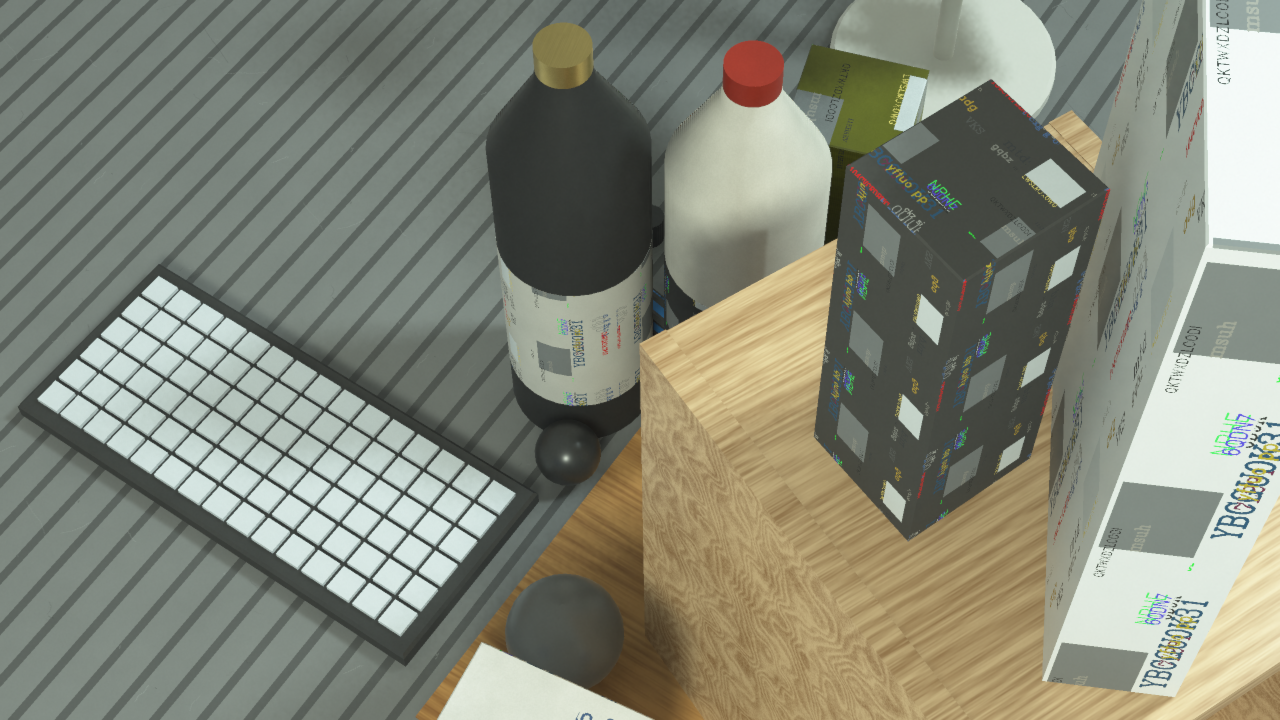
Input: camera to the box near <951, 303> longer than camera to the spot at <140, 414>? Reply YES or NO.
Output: NO
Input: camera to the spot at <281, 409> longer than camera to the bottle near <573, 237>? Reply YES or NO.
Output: YES
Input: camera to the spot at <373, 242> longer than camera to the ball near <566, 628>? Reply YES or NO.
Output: YES
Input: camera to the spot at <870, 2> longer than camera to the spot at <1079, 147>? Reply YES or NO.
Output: YES
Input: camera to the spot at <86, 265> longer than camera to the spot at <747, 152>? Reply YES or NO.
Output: YES
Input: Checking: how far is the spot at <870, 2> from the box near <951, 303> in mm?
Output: Close to 744 millimetres.
